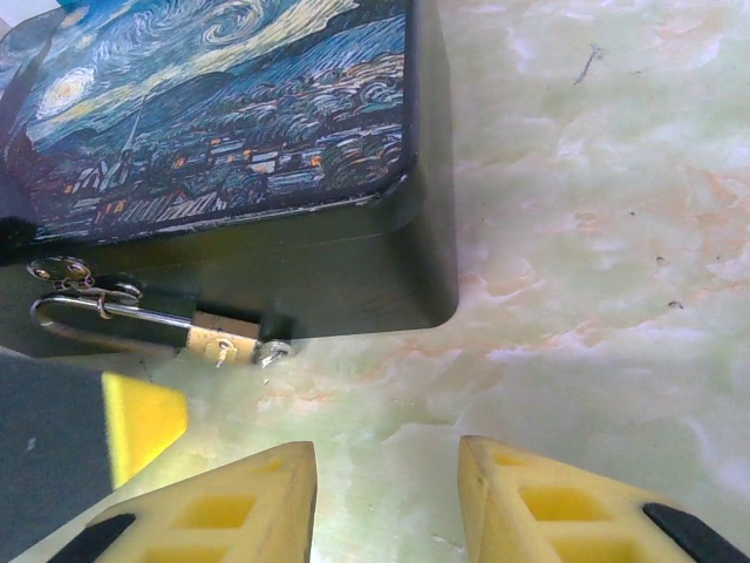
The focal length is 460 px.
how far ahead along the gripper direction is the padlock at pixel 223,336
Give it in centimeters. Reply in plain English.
That'd be 8.3 centimetres.
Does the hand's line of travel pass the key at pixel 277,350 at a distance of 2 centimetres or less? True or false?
false
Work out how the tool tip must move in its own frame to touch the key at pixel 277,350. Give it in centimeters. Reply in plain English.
The hand-frame displacement from the fingertips to the key at pixel 277,350 is 4.5 centimetres to the left, 3.6 centimetres down and 9.6 centimetres forward.
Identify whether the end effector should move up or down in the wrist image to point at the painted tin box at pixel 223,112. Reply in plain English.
In the picture, up.
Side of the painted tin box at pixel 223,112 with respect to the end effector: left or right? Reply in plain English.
My answer: left.
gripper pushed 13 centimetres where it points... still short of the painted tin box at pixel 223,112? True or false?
false
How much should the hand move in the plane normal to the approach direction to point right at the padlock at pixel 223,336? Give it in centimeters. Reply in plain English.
The sideways and vertical offset from the gripper's axis to the padlock at pixel 223,336 is 6.2 centimetres to the left and 2.1 centimetres down.
